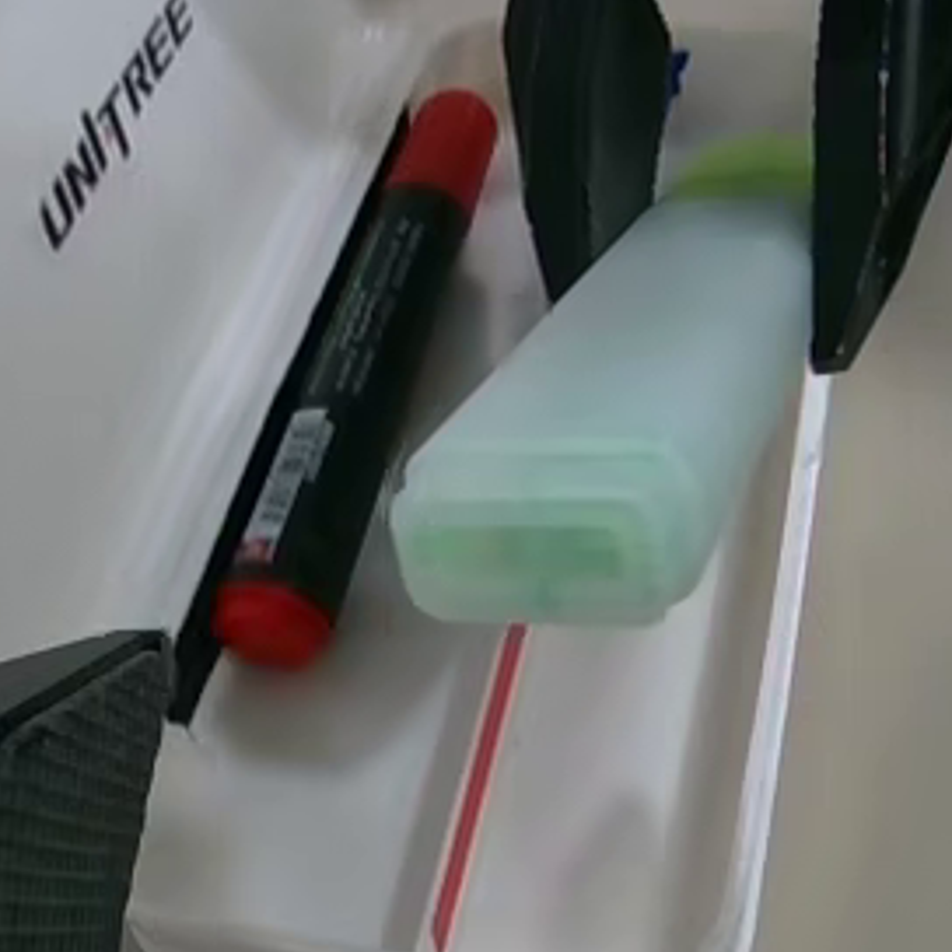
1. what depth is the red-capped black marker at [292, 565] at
19.7 cm
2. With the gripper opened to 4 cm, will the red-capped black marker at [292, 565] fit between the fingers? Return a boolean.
True
